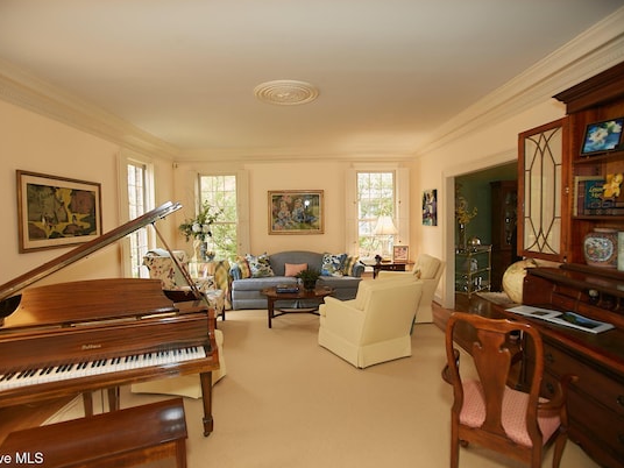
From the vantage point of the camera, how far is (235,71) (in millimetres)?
2843

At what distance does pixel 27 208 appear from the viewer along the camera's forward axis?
291 cm

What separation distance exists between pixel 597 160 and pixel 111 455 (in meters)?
3.27

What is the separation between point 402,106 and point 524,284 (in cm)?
236

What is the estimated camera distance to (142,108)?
377 cm

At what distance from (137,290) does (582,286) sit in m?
2.85

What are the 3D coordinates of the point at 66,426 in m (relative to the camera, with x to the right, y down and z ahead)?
(-1.27, 1.00, 1.69)

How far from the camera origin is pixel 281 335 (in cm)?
418

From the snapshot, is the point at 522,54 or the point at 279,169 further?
the point at 279,169

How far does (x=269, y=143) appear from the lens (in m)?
5.68

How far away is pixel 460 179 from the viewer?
621 centimetres

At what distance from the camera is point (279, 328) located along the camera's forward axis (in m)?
4.44

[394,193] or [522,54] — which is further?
[394,193]

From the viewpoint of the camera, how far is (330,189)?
6.29 metres

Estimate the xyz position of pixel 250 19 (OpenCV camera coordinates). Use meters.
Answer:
(-0.40, -1.39, 2.10)

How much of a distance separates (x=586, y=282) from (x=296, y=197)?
477cm

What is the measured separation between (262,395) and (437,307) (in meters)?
3.53

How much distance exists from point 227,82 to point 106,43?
99cm

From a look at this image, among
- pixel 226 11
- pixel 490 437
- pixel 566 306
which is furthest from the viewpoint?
pixel 566 306

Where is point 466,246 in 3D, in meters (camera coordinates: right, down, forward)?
(2.80, 0.22, 5.96)

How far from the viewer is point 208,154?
614cm

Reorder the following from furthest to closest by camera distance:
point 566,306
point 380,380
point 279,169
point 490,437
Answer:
point 279,169 > point 380,380 > point 566,306 > point 490,437

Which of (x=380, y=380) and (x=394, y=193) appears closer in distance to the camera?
(x=380, y=380)
